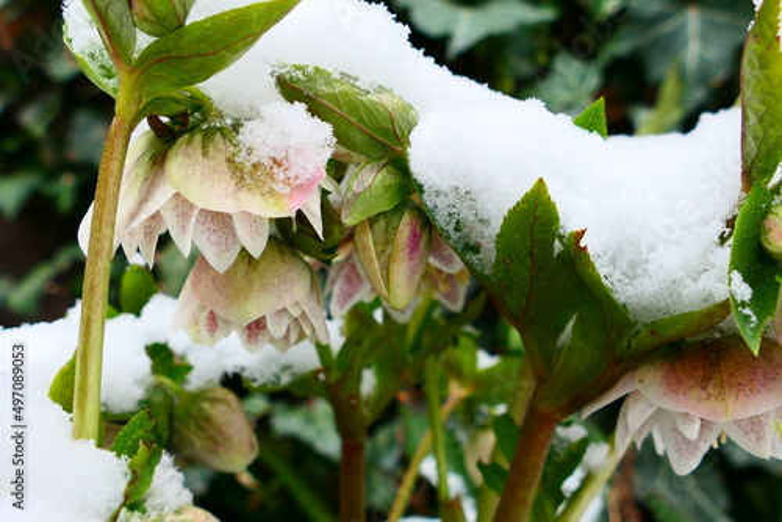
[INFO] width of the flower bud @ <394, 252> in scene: 23 millimetres
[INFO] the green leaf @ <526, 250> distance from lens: 424 millimetres
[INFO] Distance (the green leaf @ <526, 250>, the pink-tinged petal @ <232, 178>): 98 millimetres
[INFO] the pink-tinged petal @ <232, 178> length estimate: 42 millimetres
